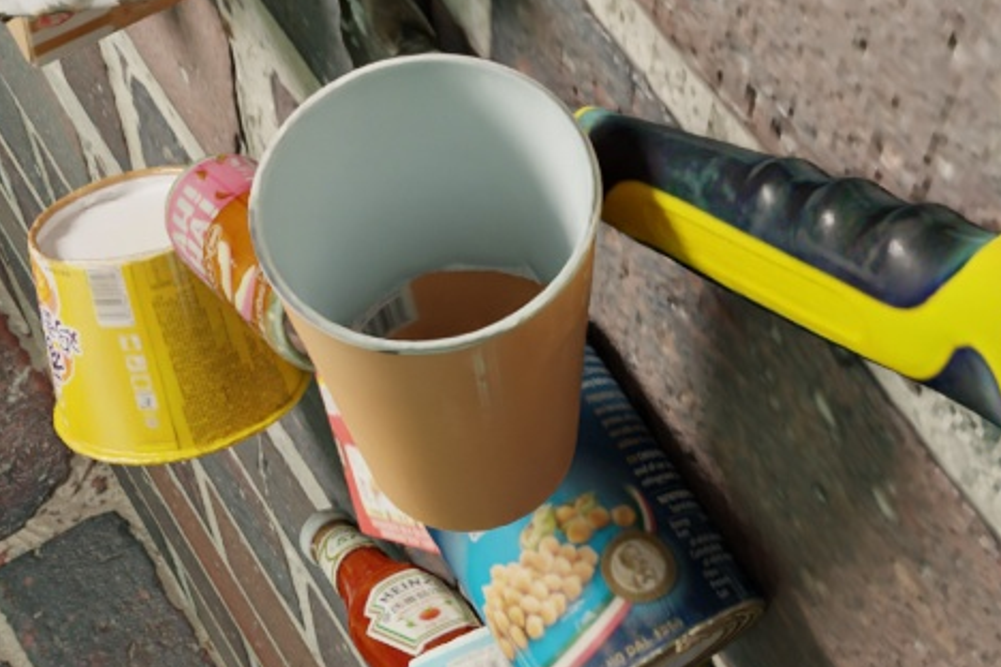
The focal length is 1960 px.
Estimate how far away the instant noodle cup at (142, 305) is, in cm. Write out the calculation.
Endpoints: (54, 201), (212, 454)
True span ≈ 15.2 cm
Span in the image = √((212 − 54)² + (454 − 201)²) = 298 px
Depth = focal length × true span ÷ span in the image = 1960 × 15.2 ÷ 298 = 100.0 cm
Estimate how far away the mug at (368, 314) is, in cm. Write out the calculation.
Endpoints: (431, 52), (431, 528)
True span ≈ 11.8 cm
Span in the image = 528 − 52 = 476 px
Depth = focal length × true span ÷ span in the image = 1960 × 11.8 ÷ 476 = 48.6 cm
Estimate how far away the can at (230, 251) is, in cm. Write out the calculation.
Endpoints: (235, 154), (291, 364)
True span ≈ 9.3 cm
Span in the image = √((291 − 235)² + (364 − 154)²) = 217 px
Depth = focal length × true span ÷ span in the image = 1960 × 9.3 ÷ 217 = 84.0 cm
